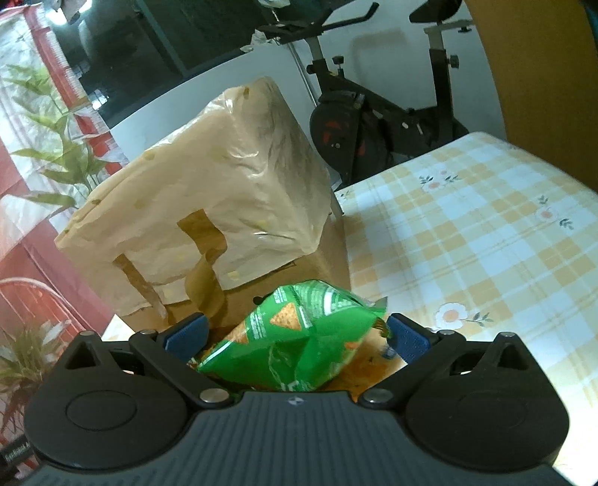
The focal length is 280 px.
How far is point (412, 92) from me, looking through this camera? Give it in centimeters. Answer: Maybe 112.3 cm.
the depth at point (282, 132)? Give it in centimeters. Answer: Roughly 23.3 cm from the viewpoint.
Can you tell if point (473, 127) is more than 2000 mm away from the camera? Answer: No.
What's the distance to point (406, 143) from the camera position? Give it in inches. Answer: 43.3 in, roughly.
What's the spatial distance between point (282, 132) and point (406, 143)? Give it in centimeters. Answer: Close to 106.3 cm.
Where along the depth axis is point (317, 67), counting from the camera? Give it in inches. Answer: Looks like 43.8 in.
